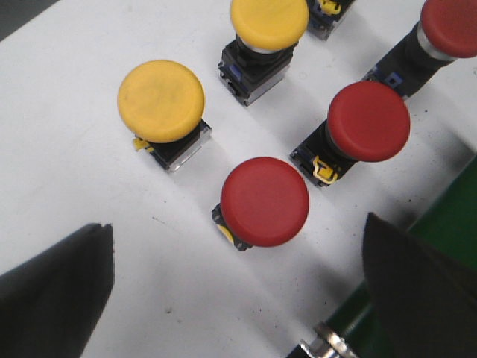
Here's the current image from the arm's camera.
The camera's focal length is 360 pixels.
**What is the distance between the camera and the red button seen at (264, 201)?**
15.4 centimetres.

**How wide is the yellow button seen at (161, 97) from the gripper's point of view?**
3.7 centimetres.

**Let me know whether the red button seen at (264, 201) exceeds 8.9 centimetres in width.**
No.

